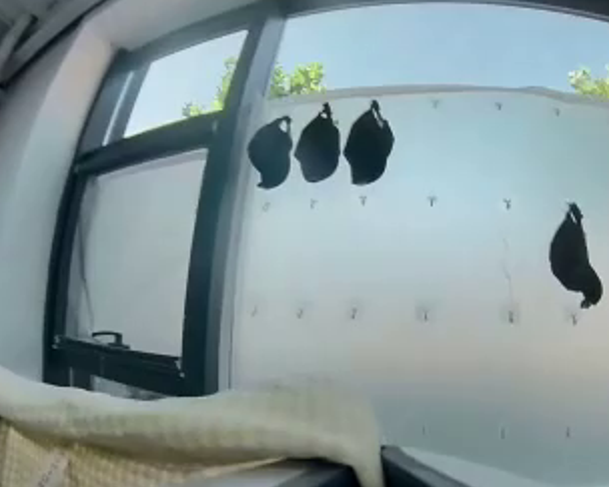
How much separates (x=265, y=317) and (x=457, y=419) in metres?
0.607

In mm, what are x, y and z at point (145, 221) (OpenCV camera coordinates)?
(-592, -94, 1128)

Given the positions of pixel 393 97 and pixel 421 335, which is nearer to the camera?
pixel 421 335

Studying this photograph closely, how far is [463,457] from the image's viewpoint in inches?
22.55

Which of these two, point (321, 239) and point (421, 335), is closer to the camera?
point (421, 335)

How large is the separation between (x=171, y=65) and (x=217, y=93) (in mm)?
483

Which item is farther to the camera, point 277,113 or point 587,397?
point 277,113

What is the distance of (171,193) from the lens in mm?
1108

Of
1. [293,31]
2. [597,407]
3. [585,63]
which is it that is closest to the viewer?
[597,407]

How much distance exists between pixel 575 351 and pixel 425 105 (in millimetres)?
835

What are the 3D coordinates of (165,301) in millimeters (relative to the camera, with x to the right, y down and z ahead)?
(-467, 178, 991)

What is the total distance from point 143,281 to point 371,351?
2.708ft

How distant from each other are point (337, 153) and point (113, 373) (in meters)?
1.059

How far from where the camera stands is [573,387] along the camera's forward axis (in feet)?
1.678

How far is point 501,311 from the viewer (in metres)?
0.639

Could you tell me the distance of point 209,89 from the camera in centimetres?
121.1

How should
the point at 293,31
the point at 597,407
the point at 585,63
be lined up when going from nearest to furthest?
the point at 597,407
the point at 585,63
the point at 293,31

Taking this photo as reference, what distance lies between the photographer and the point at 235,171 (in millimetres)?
985

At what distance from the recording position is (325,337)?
795mm

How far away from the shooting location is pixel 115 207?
4.048 ft

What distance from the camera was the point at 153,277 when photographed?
40.94 inches

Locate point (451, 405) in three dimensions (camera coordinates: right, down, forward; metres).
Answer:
(0.360, 0.404, 0.624)

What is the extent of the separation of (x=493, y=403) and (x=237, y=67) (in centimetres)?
135.2
